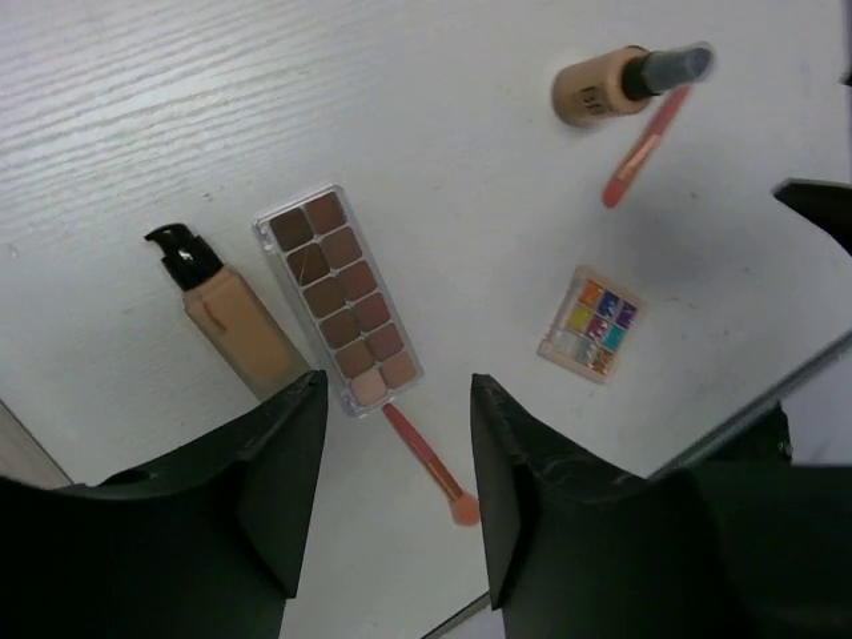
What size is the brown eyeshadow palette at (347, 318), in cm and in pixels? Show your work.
Physical span ≈ 13.1 cm
Edges: (295, 203), (385, 402)
Span in the image = sqrt((385 - 295)^2 + (402 - 203)^2) = 218 px
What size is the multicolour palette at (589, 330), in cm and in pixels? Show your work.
Physical span ≈ 7.0 cm
Edges: (571, 369), (613, 283)
Span in the image = sqrt((613 - 571)^2 + (369 - 283)^2) = 96 px
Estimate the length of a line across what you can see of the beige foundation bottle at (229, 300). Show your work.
Physical span ≈ 3.0 cm
Edges: (197, 325), (248, 286)
Span in the image = sqrt((248 - 197)^2 + (325 - 286)^2) = 64 px
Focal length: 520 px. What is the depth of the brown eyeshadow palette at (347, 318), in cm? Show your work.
Depth = focal length * physical span / span in the image = 520 * 13.1 / 218 = 31.2 cm
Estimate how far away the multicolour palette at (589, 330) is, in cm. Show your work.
Depth = focal length * physical span / span in the image = 520 * 7.0 / 96 = 37.9 cm
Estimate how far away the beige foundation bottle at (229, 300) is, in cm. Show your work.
Depth = focal length * physical span / span in the image = 520 * 3.0 / 64 = 24.4 cm
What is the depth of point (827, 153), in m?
0.453
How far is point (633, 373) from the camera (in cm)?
41.4
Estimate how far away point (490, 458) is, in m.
0.105
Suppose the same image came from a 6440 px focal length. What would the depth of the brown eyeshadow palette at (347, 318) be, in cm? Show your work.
Depth = focal length * physical span / span in the image = 6440 * 13.1 / 218 = 387.0 cm
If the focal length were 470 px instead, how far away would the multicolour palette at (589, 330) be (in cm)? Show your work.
Depth = focal length * physical span / span in the image = 470 * 7.0 / 96 = 34.3 cm
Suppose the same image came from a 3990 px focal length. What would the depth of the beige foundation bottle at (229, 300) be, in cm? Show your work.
Depth = focal length * physical span / span in the image = 3990 * 3.0 / 64 = 187.0 cm
